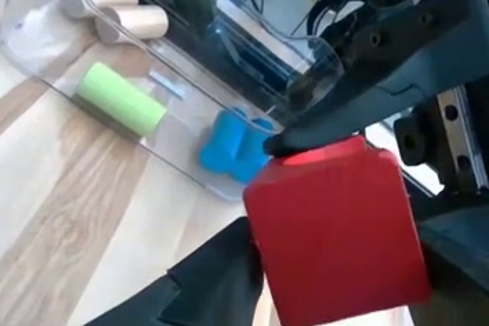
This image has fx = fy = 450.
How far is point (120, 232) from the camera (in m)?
0.293
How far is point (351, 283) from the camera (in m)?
0.086
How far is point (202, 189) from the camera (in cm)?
36.7
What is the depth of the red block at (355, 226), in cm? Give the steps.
Actual size ≈ 3.0 cm
Edge pixels: (260, 253), (410, 212)
Size in the image = √((410 − 260)² + (253 − 212)²) = 156 px
Distance = focal length × actual size / size in the image = 450 × 3.0 / 156 = 8.7 cm
